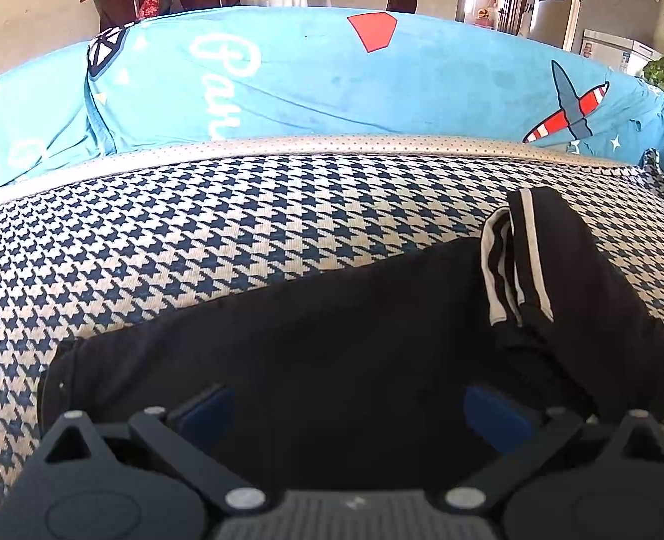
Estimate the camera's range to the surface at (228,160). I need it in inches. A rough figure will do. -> That's 15 inches.
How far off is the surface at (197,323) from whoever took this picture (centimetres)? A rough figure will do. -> 21 centimetres from the camera.
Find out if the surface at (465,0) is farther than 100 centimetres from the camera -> Yes
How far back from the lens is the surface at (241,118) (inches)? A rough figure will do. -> It's about 15 inches away.
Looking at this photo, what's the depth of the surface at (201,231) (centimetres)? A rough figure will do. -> Depth: 28 centimetres.
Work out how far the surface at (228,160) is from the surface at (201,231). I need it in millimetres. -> Just about 129 millimetres.
